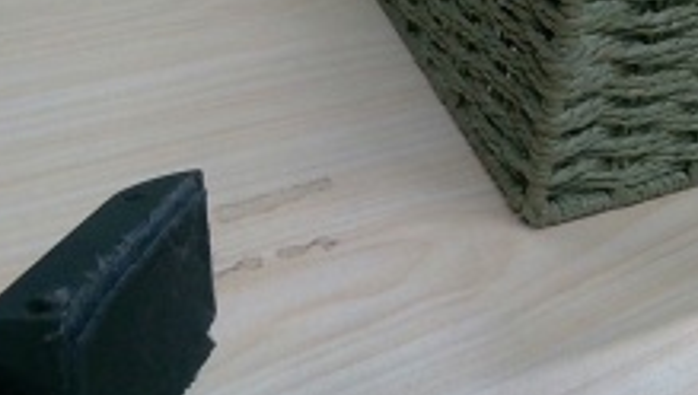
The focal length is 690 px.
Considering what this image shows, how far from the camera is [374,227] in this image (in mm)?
228

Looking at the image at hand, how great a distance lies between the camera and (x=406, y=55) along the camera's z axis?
295 millimetres

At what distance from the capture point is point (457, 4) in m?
0.24

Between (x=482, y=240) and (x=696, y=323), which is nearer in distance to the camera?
(x=696, y=323)

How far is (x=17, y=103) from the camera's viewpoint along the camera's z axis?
0.28 metres

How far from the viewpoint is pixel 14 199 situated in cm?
24.8

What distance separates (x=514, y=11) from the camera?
0.20m

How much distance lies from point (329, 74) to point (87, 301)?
22.4 centimetres

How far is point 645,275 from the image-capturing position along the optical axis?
8.14 inches

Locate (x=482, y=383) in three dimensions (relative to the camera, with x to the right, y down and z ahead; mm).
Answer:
(37, 50, 187)

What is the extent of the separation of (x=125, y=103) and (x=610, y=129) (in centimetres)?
18.4

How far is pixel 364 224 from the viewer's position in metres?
0.23

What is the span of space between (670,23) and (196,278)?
0.497 feet

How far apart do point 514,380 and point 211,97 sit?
0.537 feet

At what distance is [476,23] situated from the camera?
0.22 meters

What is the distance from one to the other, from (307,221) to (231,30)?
0.405 ft

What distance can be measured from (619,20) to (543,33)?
0.02 meters

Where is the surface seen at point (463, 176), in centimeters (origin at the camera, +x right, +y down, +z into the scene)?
(4.1, -0.7, 24.2)

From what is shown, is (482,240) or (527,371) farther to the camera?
(482,240)

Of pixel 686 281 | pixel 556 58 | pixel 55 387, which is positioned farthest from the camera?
pixel 686 281

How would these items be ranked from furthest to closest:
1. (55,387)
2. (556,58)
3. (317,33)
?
(317,33) > (556,58) > (55,387)

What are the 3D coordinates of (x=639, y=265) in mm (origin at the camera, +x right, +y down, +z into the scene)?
(91, 22, 209)

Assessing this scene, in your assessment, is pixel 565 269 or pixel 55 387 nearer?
pixel 55 387
